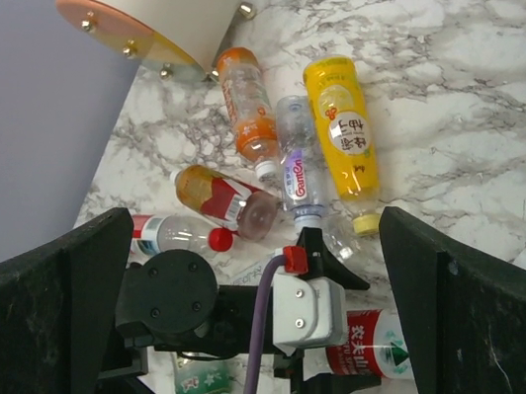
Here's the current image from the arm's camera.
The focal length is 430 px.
Q: Measuring in pixels up from the bottom edge of the photo, is the yellow bottle at pixel (x=335, y=94) at a greater height than the red cap at pixel (x=221, y=239)?
A: yes
Q: If you rotated this photo by 180 degrees, would the red cap at pixel (x=221, y=239) be the higher of the two, compared with the yellow bottle at pixel (x=335, y=94)?
A: yes
Q: Looking at a see-through print of this image from the printed side, is the red cap at pixel (x=221, y=239) to the left or right of the yellow bottle at pixel (x=335, y=94)?
A: left
Q: If a person looks straight into the lens, is the yellow bottle at pixel (x=335, y=94) on their right side relative to the red cap at pixel (x=221, y=239)?
A: no
